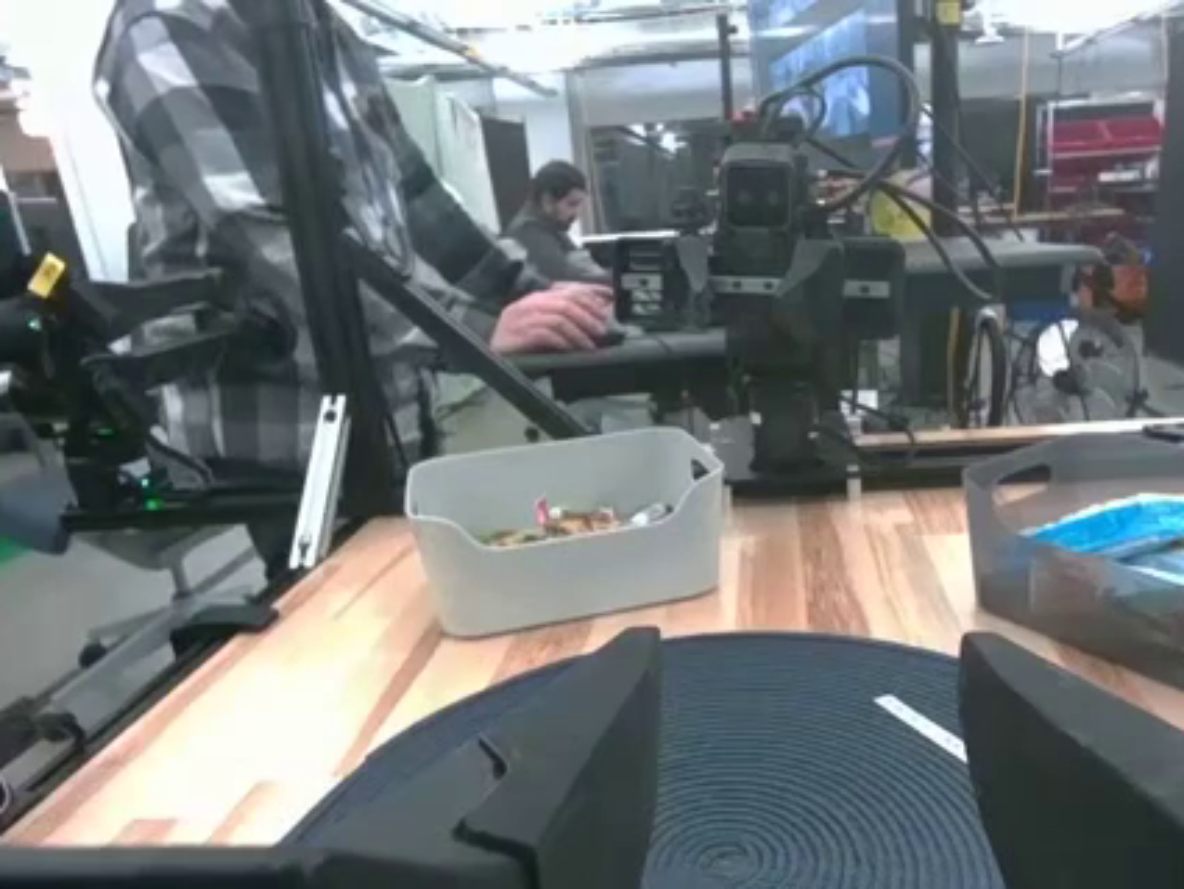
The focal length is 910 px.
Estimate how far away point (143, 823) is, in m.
0.398
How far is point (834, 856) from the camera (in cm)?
34.8
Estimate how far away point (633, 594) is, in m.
0.569
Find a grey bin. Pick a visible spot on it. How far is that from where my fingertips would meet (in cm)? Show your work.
Where the fingertips would meet: at (814, 663), depth ~ 10.9 cm
Grey bin: at (578, 575), depth ~ 55.1 cm
Ahead = object depth - fingertip depth = 55.1 - 10.9 = 44.2 cm
Right of the fingertips ~ -10.1 cm
Down from the fingertips ~ 2.2 cm
Total distance = sqrt(ahead**2 + right**2 + down**2) = sqrt(44.2**2 + (-10.1)**2 + 2.2**2) = 45.4 cm
